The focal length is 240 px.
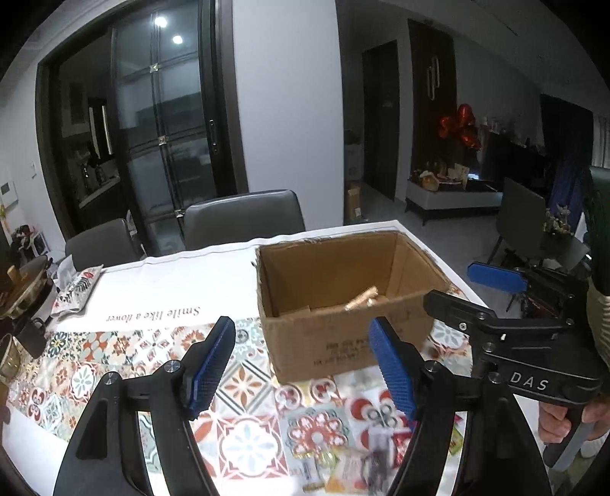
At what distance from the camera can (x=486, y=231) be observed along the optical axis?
2.097 meters

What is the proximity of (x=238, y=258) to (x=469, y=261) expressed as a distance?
1945 mm

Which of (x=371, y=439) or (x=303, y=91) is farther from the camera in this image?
(x=303, y=91)

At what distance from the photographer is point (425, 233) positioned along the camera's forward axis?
6.863 feet

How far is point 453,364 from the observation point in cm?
30.2

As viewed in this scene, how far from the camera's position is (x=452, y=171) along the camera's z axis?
2148 mm

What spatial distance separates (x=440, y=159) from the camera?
2.189 m

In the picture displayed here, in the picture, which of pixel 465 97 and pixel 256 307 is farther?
pixel 465 97

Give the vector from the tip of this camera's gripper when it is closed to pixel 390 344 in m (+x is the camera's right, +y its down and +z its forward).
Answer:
(0.037, 0.000, -0.043)

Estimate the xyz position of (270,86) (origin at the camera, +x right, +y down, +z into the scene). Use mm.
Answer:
(-175, -945, 1018)

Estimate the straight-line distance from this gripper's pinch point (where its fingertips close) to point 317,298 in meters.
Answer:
0.287

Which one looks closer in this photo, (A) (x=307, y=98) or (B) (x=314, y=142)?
(A) (x=307, y=98)

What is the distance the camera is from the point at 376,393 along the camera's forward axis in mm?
289

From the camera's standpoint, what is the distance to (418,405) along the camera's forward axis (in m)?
0.056

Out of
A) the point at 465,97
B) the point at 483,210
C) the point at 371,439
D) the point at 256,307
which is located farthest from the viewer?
the point at 483,210

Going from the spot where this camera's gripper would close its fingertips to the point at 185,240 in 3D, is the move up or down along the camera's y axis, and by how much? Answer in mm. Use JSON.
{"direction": "up", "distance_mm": 94}

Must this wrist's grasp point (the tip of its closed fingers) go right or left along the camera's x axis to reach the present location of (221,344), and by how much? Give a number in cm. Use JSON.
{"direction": "left", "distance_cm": 3.4}

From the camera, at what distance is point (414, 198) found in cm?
227.7

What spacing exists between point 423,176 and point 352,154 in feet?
5.065

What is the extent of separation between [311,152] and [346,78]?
8.232ft

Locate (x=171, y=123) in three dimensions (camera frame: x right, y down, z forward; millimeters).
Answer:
(-789, -824, 1083)

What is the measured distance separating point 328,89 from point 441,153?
1816 mm

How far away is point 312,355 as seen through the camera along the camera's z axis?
10.62 inches

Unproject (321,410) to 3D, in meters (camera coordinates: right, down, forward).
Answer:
(0.027, 0.209, 0.275)

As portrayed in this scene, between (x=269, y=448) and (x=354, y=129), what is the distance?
3.789 m

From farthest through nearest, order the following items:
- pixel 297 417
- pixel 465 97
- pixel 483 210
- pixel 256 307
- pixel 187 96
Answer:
pixel 483 210 > pixel 465 97 > pixel 187 96 > pixel 256 307 > pixel 297 417

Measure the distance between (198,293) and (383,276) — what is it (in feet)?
1.296
